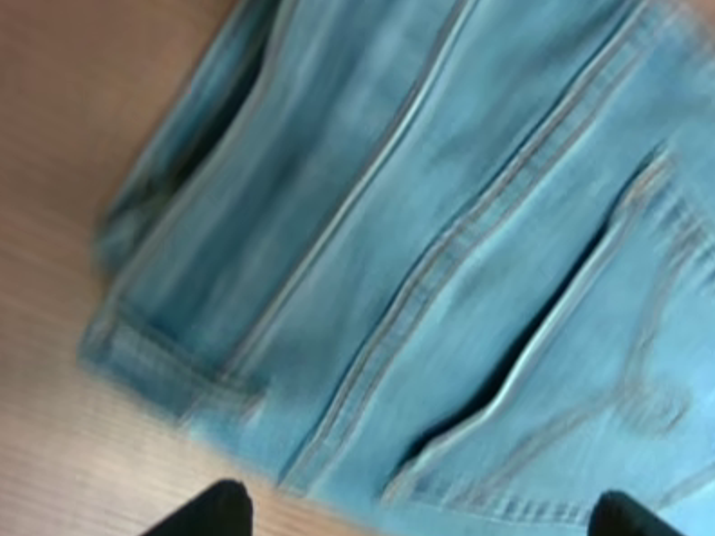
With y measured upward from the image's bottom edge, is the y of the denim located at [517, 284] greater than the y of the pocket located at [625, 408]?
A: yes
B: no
A
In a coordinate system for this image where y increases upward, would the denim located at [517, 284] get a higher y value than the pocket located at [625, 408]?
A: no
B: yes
B
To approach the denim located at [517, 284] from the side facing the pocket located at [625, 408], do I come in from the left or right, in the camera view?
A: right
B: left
A
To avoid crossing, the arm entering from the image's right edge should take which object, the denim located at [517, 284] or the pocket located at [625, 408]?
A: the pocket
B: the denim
A
